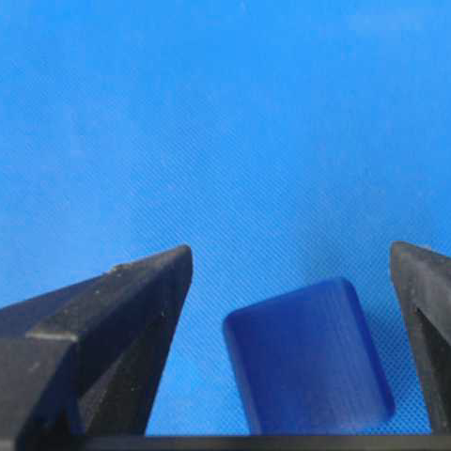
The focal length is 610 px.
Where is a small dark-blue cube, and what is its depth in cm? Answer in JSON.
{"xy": [307, 355], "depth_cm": 16.2}
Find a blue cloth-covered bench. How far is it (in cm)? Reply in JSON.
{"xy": [277, 122], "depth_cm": 22.9}
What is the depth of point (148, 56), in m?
0.244
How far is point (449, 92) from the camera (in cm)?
22.4
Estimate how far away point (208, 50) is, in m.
0.242
